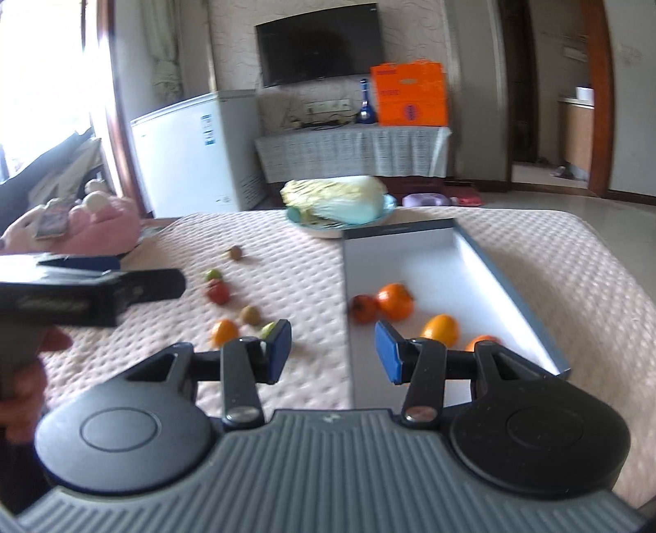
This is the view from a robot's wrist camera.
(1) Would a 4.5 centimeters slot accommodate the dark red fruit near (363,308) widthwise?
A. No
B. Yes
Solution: B.
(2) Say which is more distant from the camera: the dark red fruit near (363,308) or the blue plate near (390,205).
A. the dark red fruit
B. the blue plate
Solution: B.
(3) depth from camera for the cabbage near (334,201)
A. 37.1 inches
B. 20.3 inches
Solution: B.
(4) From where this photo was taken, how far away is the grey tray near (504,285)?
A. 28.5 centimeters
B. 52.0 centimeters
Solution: A.
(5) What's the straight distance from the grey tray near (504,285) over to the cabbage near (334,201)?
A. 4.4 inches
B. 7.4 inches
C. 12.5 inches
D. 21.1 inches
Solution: C.
